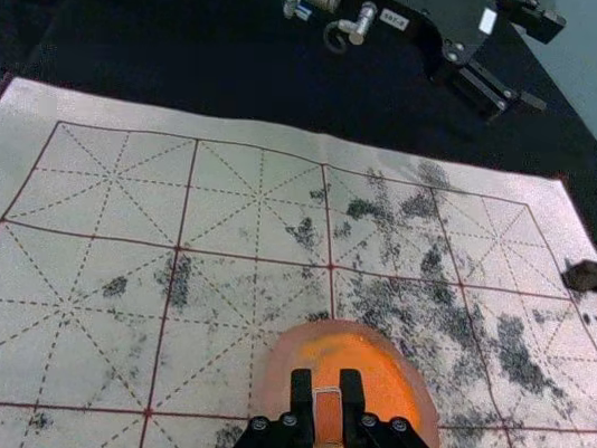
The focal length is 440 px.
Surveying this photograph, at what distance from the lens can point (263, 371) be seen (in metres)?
0.237

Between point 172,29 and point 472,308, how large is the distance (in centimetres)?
37.0

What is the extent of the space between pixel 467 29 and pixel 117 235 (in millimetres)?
253

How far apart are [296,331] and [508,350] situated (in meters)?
0.149

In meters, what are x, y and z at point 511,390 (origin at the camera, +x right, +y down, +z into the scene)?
(0.133, 0.104, 0.267)

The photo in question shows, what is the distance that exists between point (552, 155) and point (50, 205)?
1.538 feet

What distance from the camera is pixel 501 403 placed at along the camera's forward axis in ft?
0.848

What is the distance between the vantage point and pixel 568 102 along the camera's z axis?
564mm

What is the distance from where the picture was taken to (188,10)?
1.518ft

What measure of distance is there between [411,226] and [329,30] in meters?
0.153

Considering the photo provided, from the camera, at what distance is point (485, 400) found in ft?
0.846

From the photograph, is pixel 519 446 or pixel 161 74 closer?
pixel 519 446

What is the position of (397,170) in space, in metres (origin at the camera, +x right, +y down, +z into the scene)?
(0.085, -0.046, 0.380)

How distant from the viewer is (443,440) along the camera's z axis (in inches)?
9.27

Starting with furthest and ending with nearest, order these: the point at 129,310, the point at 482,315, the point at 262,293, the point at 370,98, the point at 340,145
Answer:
the point at 370,98 > the point at 340,145 > the point at 482,315 > the point at 262,293 > the point at 129,310

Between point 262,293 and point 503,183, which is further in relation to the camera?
point 503,183

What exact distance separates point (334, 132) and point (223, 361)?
9.13 inches

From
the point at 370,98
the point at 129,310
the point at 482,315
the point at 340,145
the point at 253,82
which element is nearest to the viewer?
the point at 129,310

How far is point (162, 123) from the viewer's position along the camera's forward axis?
1.124 feet

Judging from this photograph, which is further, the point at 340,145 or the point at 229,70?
the point at 229,70

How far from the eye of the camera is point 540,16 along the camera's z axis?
0.305 meters

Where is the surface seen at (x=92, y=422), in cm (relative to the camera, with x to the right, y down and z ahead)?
(-9.6, 9.3, 20.1)

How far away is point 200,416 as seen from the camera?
0.214 m
